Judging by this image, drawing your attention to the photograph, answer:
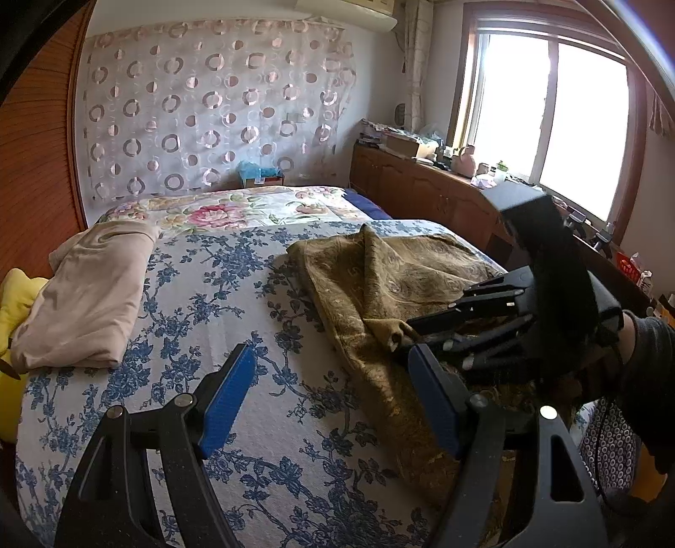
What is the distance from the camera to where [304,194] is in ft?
4.418

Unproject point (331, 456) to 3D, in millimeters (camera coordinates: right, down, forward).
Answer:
(0, 106, 135)

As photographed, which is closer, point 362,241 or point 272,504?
point 272,504

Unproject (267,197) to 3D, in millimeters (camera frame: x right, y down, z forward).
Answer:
(-319, -438, 1249)

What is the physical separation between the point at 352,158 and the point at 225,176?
109.0 cm

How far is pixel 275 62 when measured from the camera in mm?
1345

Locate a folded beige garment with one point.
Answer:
(89,295)

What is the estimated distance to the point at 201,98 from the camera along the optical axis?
1.297 m

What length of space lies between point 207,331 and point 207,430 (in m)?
0.152

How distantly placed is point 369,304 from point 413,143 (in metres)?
1.690

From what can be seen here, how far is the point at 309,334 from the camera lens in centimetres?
21.8

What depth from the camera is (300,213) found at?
1.125 meters

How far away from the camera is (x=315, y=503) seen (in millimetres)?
108

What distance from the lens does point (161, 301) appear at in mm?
217

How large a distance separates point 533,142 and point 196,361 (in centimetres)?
197.9

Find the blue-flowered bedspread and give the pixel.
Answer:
(220, 295)

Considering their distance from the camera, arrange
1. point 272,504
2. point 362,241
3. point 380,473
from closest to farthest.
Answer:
point 272,504 < point 380,473 < point 362,241

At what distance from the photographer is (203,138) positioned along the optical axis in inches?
58.81

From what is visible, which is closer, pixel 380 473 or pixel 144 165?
pixel 380 473
